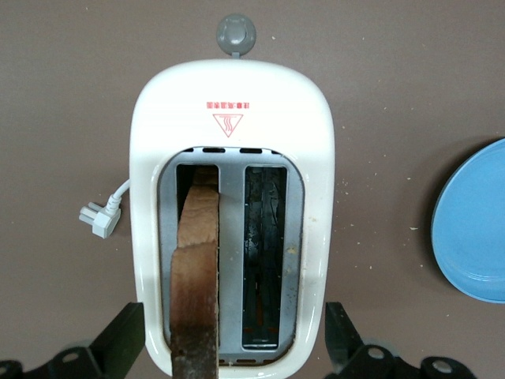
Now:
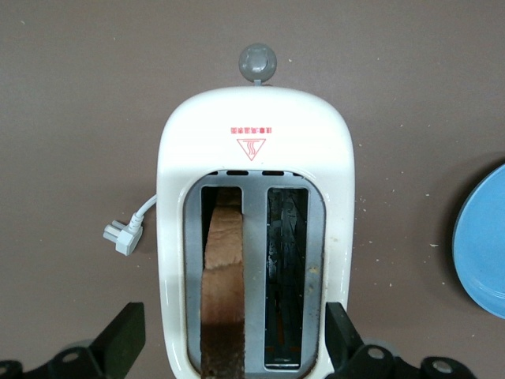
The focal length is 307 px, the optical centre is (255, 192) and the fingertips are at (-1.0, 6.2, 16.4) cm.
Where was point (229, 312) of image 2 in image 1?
[200, 291]
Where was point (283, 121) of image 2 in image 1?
[262, 95]
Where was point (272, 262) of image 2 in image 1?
[253, 245]
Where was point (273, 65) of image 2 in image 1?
[252, 38]
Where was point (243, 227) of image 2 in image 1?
[220, 206]
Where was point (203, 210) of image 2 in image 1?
[179, 189]
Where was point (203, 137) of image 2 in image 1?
[178, 112]
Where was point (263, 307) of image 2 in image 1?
[240, 288]
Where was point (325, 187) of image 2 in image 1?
[304, 166]
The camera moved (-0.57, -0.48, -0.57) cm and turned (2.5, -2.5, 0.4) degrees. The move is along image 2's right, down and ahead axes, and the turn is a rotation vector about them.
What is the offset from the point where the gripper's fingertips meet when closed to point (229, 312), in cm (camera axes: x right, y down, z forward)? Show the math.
Same point in image 1: (200, 291)
Lens distortion: small
Corrected for the turn = (200, 291) rotated by (-2.5, 2.5, -0.4) degrees = (214, 306)
Disparity in x = 214 - 229 = -15 px
Pixels from centre = 214 - 255 = -41 px
Depth = (focal length · move right - pixels from centre · move ahead) / disparity = (307 · (-0.57) - (-41) · (-0.57)) / (-15) = (-174.99 - 23.37) / (-15) = -198.36 / (-15) = 13.2 cm
Right of the camera = (x - centre x) · depth / focal length = (229 - 255) · 13.2 / 307 = -1.1 cm
Down from the camera = (y - centre y) · depth / focal length = (312 - 192) · 13.2 / 307 = 5.2 cm
Offset = (right, down, depth) - fingertips = (-1.1, 5.2, 13.2) - (-1.0, 6.2, 16.4) = (-0.1, -1.0, -3.2) cm
Would closing now pinch that exact spot? maybe
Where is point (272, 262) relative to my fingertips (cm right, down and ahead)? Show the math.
Same point in image 1: (253, 245)
Lens distortion: small
Corrected for the turn = (253, 245) rotated by (-2.5, 2.5, -0.4) degrees = (267, 259)
Disparity in x = 267 - 272 = -5 px, too small to triangulate
Depth by eye ≈ 21.1 cm
Right of the camera = (x - centre x) · depth / focal length = (272 - 255) · 21.1 / 307 = 1.2 cm
Down from the camera = (y - centre y) · depth / focal length = (262 - 192) · 21.1 / 307 = 4.8 cm
Offset = (right, down, depth) - fingertips = (1.2, 4.8, 21.1) - (-1.0, 6.2, 16.4) = (2.2, -1.4, 4.7) cm
Would closing now pinch that exact spot? no
